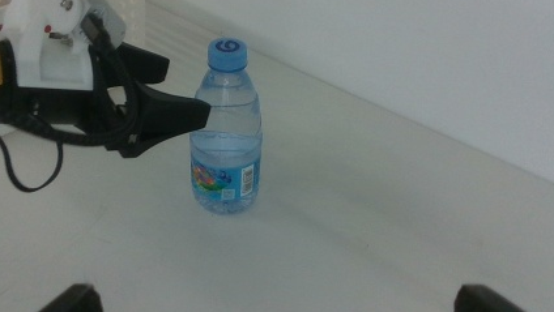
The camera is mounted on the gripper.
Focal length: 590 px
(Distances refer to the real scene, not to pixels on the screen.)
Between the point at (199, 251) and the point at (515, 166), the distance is three hundred fifty-five millimetres.
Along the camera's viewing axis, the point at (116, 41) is four hundred eight millimetres out.
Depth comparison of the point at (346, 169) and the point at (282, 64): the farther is the point at (282, 64).
